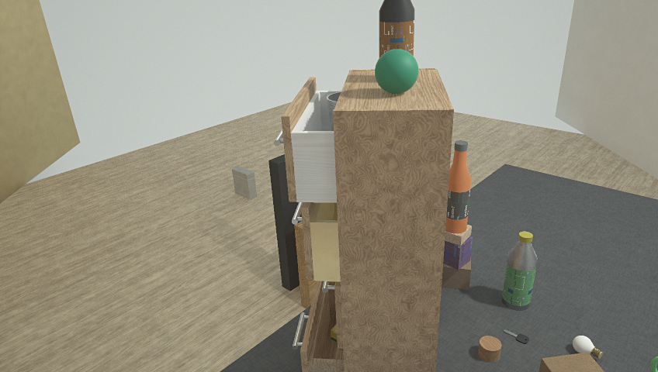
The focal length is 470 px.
Query: From the camera's point of view, which is nearer: the cylinder at (490, 349) or the ball at (396, 71)?
Options: the ball | the cylinder
Result: the ball
Query: Compute the depth of the bulb at (586, 346) in camera coordinates.
Options: 0.506 meters | 0.993 meters | 0.131 meters | 0.257 meters
Result: 0.993 meters
Query: Would you say pixel (531, 273) lies more than 2 meters from where the camera is?
Options: Yes | No
Result: No
